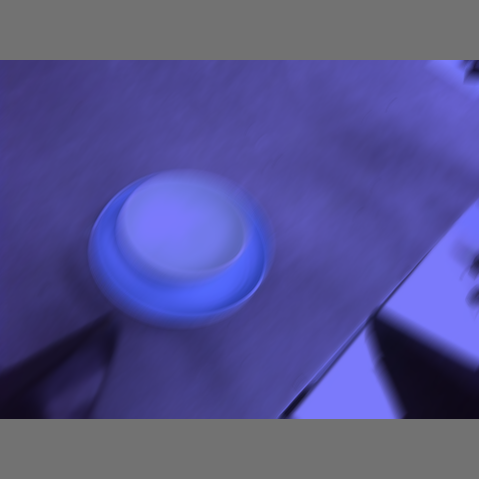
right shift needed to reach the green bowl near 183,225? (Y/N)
N.

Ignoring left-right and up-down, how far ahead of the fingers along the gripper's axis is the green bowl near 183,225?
29.9 cm.

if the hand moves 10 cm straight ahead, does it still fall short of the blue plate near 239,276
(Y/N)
Y.

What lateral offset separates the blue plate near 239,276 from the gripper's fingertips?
0.7 cm left.

